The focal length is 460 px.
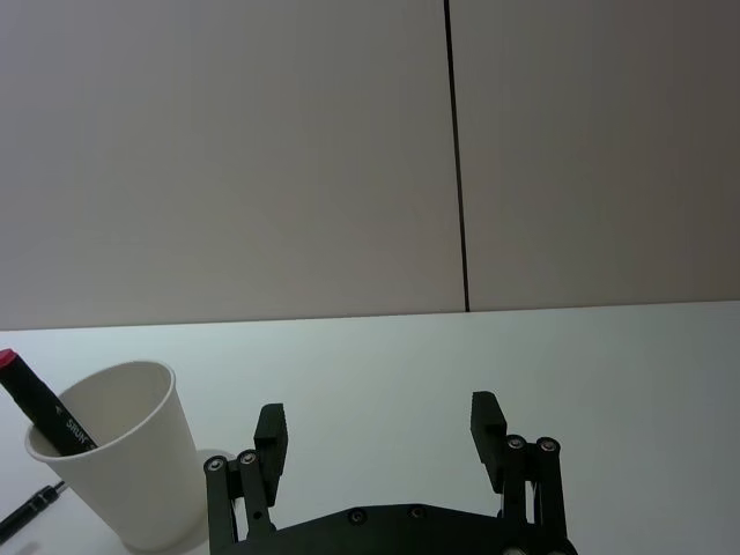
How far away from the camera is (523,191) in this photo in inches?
17.25

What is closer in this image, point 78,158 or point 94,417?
point 94,417

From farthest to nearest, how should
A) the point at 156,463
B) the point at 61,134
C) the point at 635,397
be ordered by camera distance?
the point at 61,134 > the point at 635,397 > the point at 156,463

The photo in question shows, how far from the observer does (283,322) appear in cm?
56.4

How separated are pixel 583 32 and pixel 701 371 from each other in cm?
30.8

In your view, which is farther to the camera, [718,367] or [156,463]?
[718,367]

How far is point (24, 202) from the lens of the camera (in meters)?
0.53

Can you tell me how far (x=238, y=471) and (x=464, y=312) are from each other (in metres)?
0.40

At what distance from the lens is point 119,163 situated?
1.599ft

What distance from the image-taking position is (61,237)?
21.70 inches

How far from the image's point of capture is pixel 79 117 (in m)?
0.47

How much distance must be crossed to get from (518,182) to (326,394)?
0.906 ft

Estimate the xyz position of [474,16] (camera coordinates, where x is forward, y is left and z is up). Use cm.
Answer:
(36.9, -8.7, 21.3)

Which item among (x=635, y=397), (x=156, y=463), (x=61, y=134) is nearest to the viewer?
(x=156, y=463)

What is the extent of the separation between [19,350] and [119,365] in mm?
391

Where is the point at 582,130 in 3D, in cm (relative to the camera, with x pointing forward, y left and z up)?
(40.0, -19.0, 13.1)

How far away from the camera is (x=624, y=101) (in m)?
0.38

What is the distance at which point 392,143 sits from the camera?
0.43 meters

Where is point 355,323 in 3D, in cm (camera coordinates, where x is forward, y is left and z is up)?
(53.8, 1.5, -5.3)

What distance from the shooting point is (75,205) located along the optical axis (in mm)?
524

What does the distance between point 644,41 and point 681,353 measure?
0.904 ft

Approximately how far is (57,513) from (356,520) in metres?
0.38

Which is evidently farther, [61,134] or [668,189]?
[61,134]
